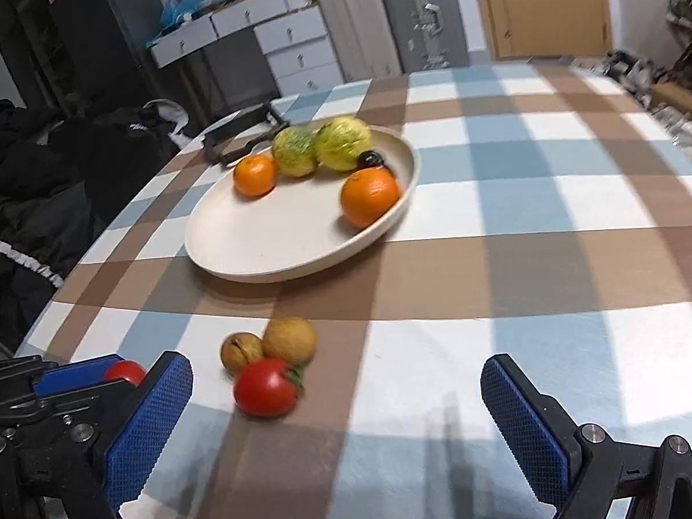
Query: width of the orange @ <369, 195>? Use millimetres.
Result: Somewhere near 40 millimetres.
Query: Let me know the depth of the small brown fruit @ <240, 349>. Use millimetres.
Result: 173 millimetres, roughly.
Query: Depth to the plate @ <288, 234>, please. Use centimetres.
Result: 26.6 centimetres, roughly.
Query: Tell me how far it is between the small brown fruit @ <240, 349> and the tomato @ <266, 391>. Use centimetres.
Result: roughly 3.1 centimetres
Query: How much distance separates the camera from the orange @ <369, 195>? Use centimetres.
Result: Looks like 21.8 centimetres.
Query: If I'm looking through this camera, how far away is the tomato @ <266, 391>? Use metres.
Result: Close to 0.151 metres.
